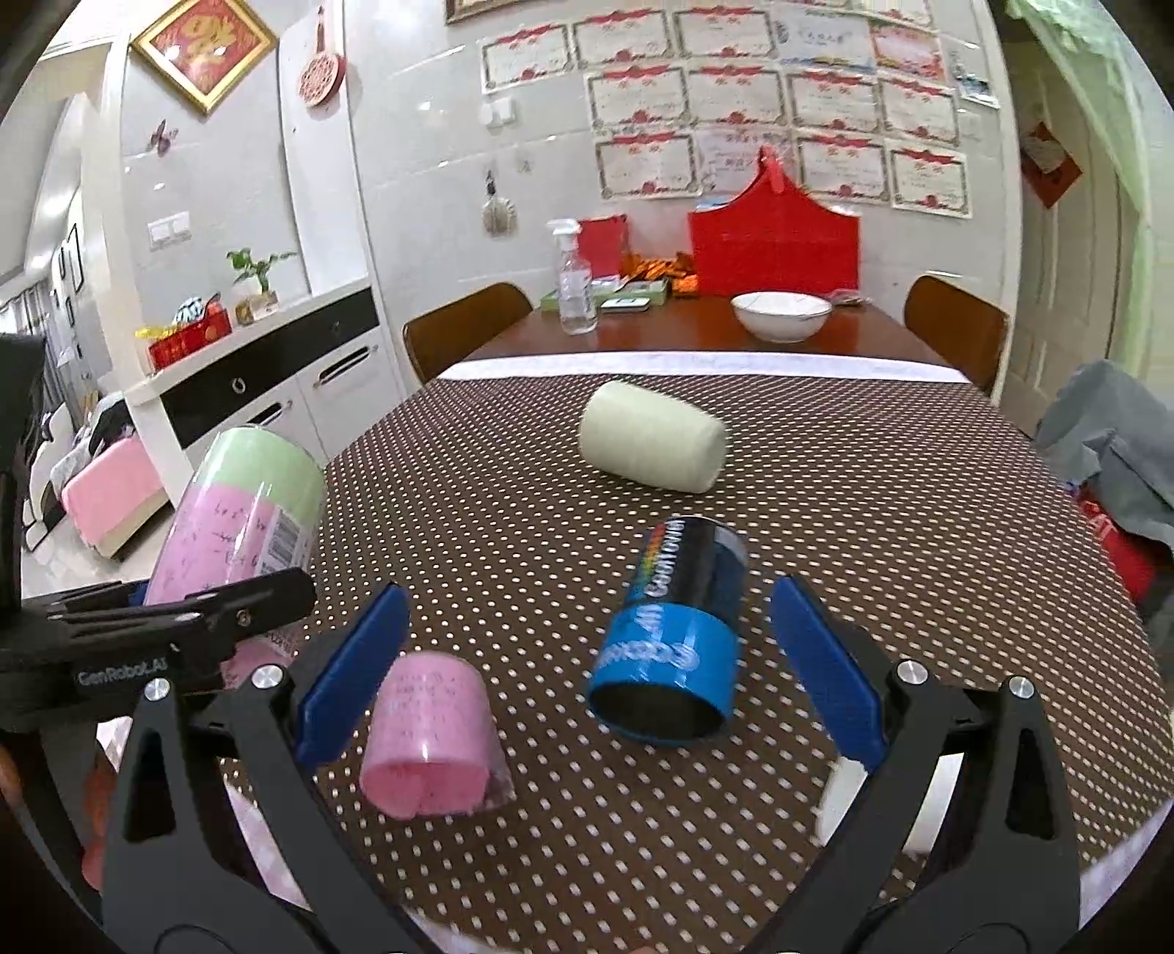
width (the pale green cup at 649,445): 7.4 cm
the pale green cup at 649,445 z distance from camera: 34.8 cm
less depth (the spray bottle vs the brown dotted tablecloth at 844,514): the brown dotted tablecloth
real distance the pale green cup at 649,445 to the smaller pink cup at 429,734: 25.6 cm
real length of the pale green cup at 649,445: 12.1 cm
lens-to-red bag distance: 89.8 cm
